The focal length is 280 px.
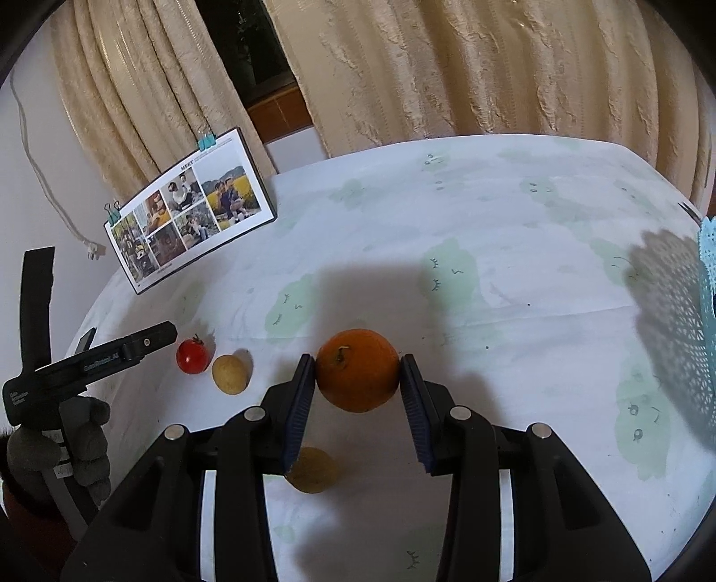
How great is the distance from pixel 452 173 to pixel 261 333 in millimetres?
270

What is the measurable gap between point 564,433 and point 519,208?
0.645ft

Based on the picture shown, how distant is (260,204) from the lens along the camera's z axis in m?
0.34

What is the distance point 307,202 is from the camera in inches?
13.90

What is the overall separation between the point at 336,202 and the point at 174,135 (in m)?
0.52

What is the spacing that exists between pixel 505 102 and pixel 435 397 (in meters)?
0.67

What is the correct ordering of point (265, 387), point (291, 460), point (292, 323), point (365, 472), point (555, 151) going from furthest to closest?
point (555, 151), point (292, 323), point (265, 387), point (365, 472), point (291, 460)

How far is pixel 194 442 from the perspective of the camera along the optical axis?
0.213ft

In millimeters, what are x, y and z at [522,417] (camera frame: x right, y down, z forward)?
(83, 61, 107)

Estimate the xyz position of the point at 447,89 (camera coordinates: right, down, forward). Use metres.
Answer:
(0.207, -0.457, 0.465)

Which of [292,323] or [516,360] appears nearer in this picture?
[516,360]

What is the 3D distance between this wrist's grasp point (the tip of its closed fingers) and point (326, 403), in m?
0.04

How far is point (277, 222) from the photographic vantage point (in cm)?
34.1

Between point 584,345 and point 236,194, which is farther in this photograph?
point 236,194

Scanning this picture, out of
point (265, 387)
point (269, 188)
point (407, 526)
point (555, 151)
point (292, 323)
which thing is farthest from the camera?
point (269, 188)

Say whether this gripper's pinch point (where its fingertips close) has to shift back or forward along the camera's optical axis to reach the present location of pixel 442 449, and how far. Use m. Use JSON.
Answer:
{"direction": "back", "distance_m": 0.065}

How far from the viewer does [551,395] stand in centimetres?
10.8

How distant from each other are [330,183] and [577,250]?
1.048 ft

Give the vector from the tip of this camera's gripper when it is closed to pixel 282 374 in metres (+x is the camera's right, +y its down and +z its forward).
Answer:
(-0.050, 0.017, 0.045)

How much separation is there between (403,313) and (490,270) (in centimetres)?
7.1

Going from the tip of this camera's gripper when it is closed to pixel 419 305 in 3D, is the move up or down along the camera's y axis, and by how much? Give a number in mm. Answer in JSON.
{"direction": "up", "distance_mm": 29}

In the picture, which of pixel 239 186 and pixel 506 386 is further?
pixel 239 186

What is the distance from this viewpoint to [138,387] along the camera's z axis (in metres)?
0.21

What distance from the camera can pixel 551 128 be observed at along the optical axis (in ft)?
1.26

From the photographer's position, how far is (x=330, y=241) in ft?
0.87

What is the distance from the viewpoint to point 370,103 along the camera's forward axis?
491mm

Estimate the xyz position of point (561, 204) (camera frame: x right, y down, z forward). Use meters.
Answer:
(0.198, -0.086, 0.200)
